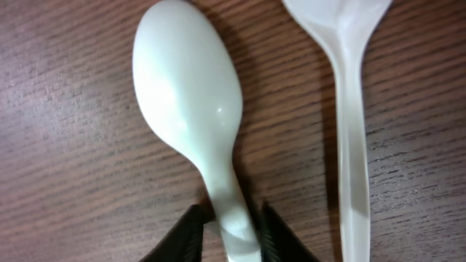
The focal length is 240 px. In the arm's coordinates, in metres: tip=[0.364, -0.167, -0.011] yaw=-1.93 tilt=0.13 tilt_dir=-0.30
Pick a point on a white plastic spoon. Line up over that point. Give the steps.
White plastic spoon: at (338, 21)
Going straight down, the gripper lands at: (230, 216)
Error right in the picture ≈ 0.033 m
Error up in the picture ≈ 0.072 m
Picture right, in the arm's axes = (cos(yaw), sin(yaw)) = (cos(-1.93), sin(-1.93)) = (-0.352, -0.936)
Picture up, in the arm's axes = (-sin(yaw), cos(yaw)) = (0.936, -0.352)
Move = error right × picture right + error up × picture up = 0.033 × (-0.352, -0.936) + 0.072 × (0.936, -0.352) = (0.056, -0.056) m
Target = tip + move = (0.364, -0.167) + (0.056, -0.056) = (0.420, -0.223) m
Distance to move = √(0.056² + (-0.056)²) = 0.079 m
Lined up to begin with (within 0.02 m)? 0.079 ≥ 0.02, so no
